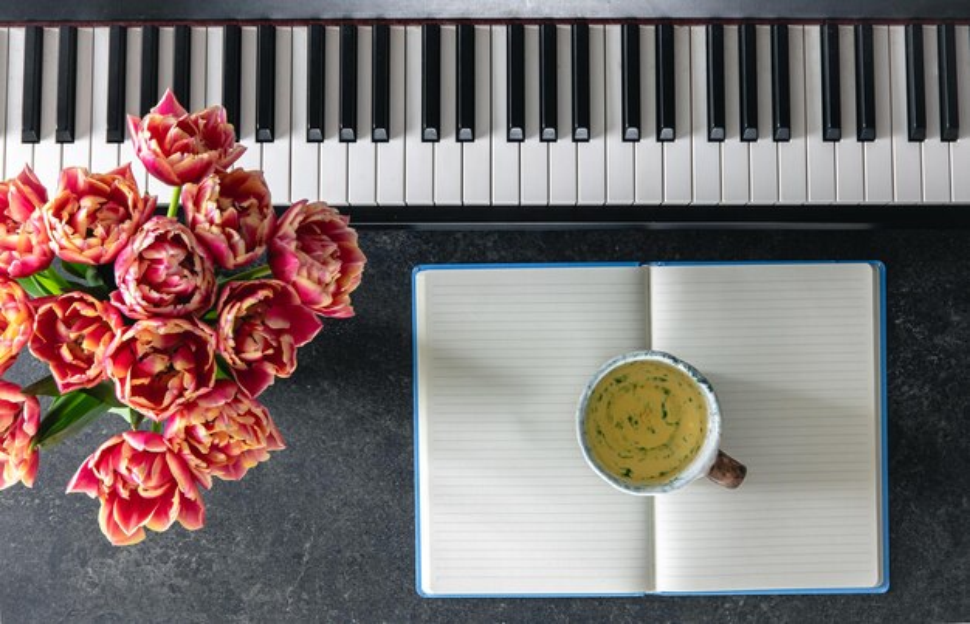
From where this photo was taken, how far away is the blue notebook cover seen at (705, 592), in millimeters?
1123 millimeters.

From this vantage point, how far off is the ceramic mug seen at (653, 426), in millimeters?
1040 millimeters.

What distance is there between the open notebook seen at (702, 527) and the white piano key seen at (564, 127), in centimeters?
32.9 centimeters.

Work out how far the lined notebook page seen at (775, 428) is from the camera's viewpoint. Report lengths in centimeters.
111.7 centimeters.

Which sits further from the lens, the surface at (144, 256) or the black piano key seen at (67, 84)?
The black piano key seen at (67, 84).

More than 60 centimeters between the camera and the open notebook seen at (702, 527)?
Yes.

